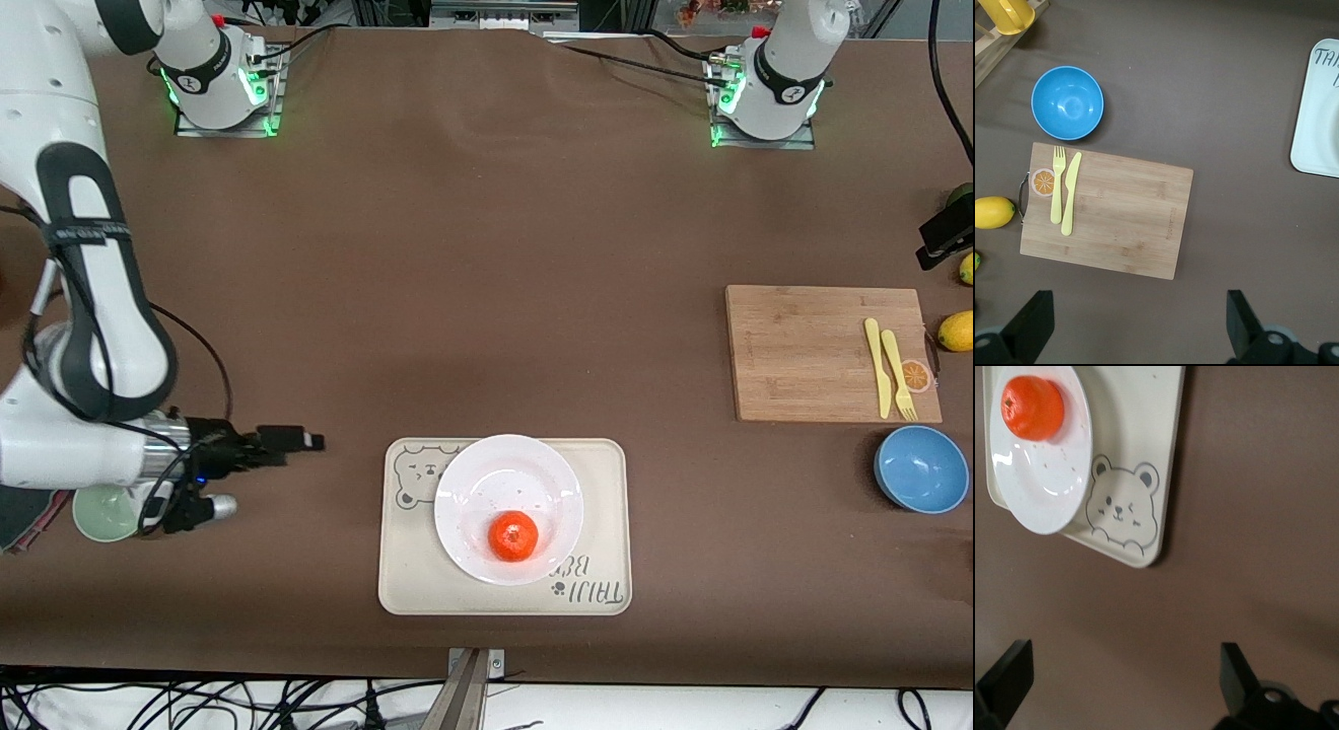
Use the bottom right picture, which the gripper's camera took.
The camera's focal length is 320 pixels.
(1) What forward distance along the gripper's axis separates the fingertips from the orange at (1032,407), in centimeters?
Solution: 21 cm
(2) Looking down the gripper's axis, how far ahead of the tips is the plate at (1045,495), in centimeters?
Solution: 30 cm
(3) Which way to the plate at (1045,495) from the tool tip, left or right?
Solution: left
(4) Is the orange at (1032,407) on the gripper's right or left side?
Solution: left
